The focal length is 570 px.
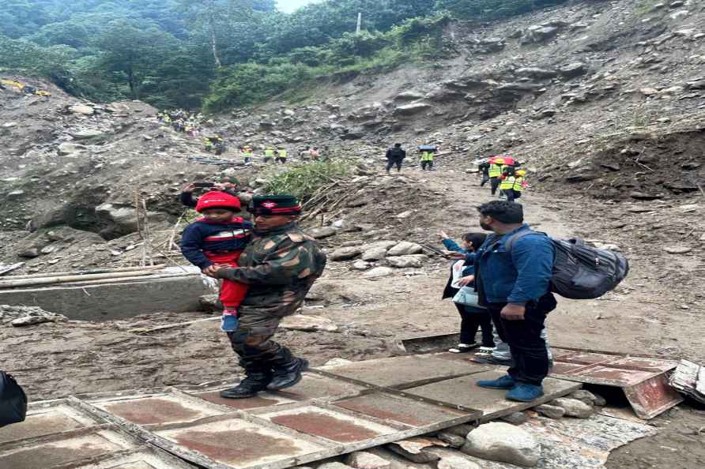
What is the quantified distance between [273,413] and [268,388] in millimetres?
487

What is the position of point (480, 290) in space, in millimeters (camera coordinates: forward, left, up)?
(3912, -876, -388)

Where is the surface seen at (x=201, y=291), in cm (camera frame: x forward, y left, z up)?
(809, 213, -81)

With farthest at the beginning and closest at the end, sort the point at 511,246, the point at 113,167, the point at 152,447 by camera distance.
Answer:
the point at 113,167, the point at 511,246, the point at 152,447

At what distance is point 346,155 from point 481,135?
614 cm

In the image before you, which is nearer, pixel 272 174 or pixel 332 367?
pixel 332 367

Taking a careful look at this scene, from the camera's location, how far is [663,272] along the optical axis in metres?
8.84

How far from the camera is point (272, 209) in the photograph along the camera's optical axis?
3.62m

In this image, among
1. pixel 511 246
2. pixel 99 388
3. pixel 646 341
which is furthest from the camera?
pixel 646 341

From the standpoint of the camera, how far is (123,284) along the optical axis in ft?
25.0

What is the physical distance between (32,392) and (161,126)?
2430 centimetres

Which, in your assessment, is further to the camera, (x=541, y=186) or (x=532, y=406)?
(x=541, y=186)

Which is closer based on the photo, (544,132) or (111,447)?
(111,447)

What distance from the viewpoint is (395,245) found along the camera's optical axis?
11133 mm

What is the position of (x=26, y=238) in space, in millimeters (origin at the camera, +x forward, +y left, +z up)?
(17609, 10066, -110)

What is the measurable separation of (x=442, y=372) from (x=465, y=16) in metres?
34.4

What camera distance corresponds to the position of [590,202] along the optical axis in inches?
565

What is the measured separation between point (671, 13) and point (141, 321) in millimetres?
27095

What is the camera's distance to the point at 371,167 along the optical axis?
1939cm

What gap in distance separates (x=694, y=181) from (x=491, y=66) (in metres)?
18.1

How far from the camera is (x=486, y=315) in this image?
523 centimetres

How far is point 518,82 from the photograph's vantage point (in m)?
27.6

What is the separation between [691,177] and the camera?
1336 cm
